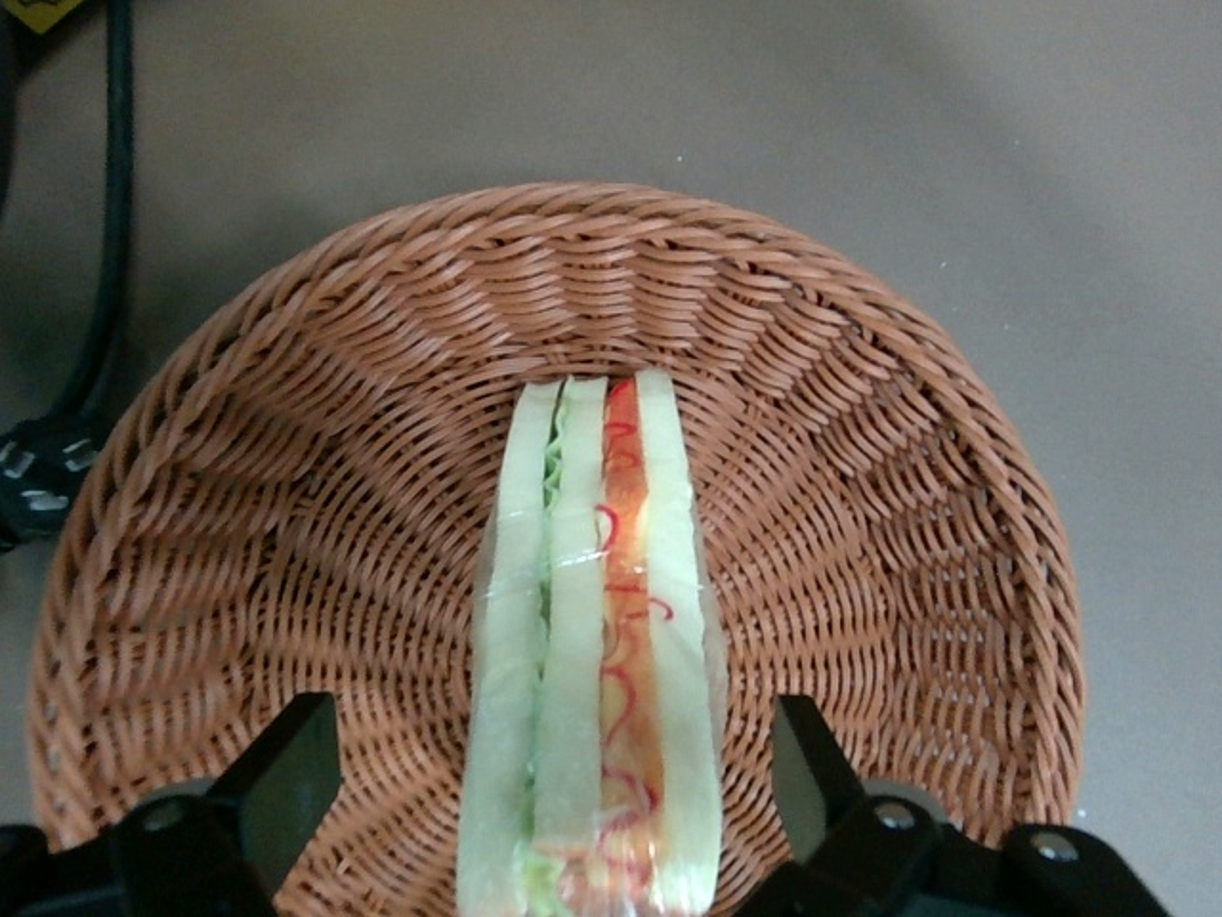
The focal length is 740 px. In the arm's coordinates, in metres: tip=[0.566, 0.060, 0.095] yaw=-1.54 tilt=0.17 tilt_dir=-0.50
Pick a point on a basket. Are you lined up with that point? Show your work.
Basket: at (270, 545)
Going straight down, the gripper lands at: (561, 705)
Gap right in the image ≈ -0.092 m
Gap up in the image ≈ 0.028 m
Image right, in the arm's axes = (cos(yaw), sin(yaw)) = (cos(-1.54), sin(-1.54)) = (0.031, -1.000)
Image up, in the arm's axes = (-sin(yaw), cos(yaw)) = (1.000, 0.031)
Move = gap right * image right + gap up * image up = -0.092 * (0.031, -1.000) + 0.028 * (1.000, 0.031) = (0.025, 0.093) m
Target = tip + move = (0.566, 0.060) + (0.025, 0.093) = (0.591, 0.153) m
Length of the move = sqrt(0.025^2 + 0.093^2) = 0.096 m
Lined up (within 0.02 m)? 0.096 >= 0.02, so no
